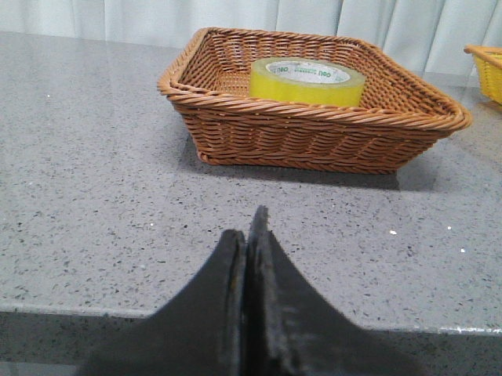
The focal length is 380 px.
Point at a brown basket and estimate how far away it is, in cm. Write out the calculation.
Location: (314, 137)
Opposite edges: (161, 93), (466, 109)
Size in pixels = sqrt((466 - 161)**2 + (109 - 93)**2) = 305 px
Real size ~ 23.4 cm
Distance from the camera = focal length * real size / size in pixels = 380 * 23.4 / 305 = 29.2 cm
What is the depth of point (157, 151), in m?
0.339
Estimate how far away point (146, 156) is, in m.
0.329
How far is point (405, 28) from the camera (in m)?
0.752
